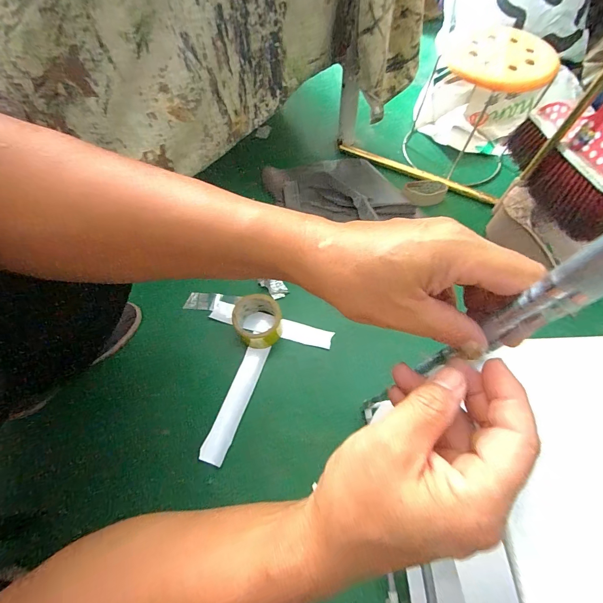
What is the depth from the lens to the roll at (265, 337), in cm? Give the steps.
Edge pixels: (257, 294), (257, 349)
True span across the view ≈ 11.0 cm
Span in pixels = 349 - 294 = 55 px
Focal length ≈ 310 px
Depth = focal length · true span / span in pixels = 310 · 11.0 / 55 = 62.0 cm
